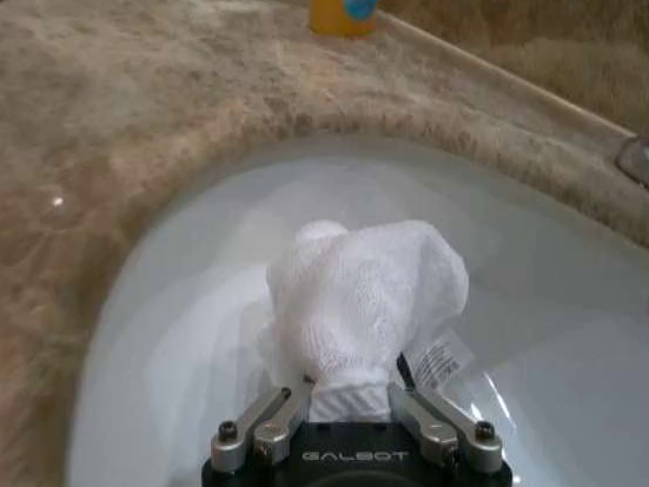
Where along the depth axis is the towel @ [363, 296], counting from the camera? Give it in centimeters. -> The towel @ [363, 296] sits about 16.9 centimetres away.
Camera distance of the point at [428, 99]? Give it in centimeters. -> Looks like 33.1 centimetres.
distance from camera to the point at [22, 34]? Give it in centimeters. -> About 29.9 centimetres.
Which is farther out, the point at [298, 432] or the point at [643, 356]? -> The farther one is the point at [643, 356].
Tell which is farther away: the point at [223, 341] or the point at [583, 271]. -> I'd go with the point at [583, 271].
How far does the point at [437, 68] lie from the point of view of this shot? Give it in centimeters. -> Roughly 39.4 centimetres from the viewpoint.
